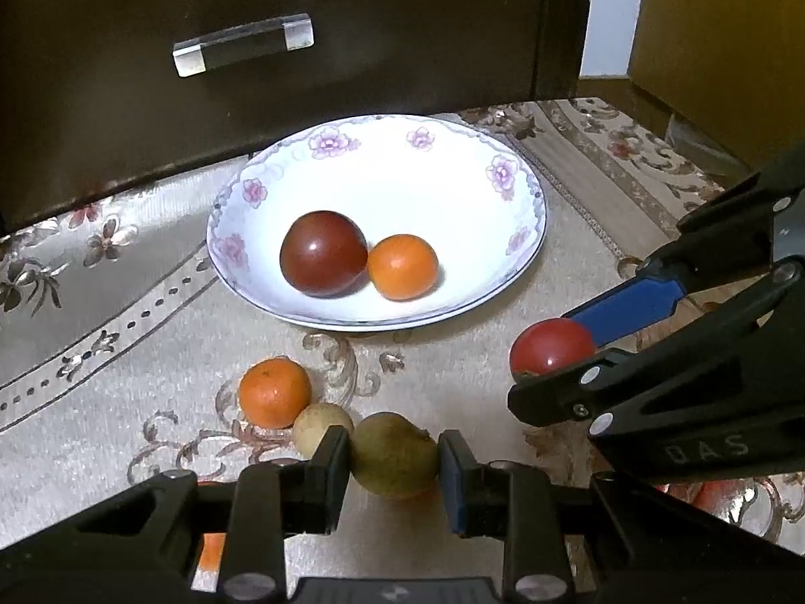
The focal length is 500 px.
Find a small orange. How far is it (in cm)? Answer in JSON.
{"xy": [404, 265], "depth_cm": 22.6}
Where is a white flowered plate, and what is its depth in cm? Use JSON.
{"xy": [495, 175], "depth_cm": 28.1}
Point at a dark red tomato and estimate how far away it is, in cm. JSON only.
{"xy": [323, 253], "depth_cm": 22.2}
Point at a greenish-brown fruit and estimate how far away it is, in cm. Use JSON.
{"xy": [396, 453], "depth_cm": 13.7}
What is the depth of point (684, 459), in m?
0.091
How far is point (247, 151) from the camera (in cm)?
33.8
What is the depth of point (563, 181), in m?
0.310
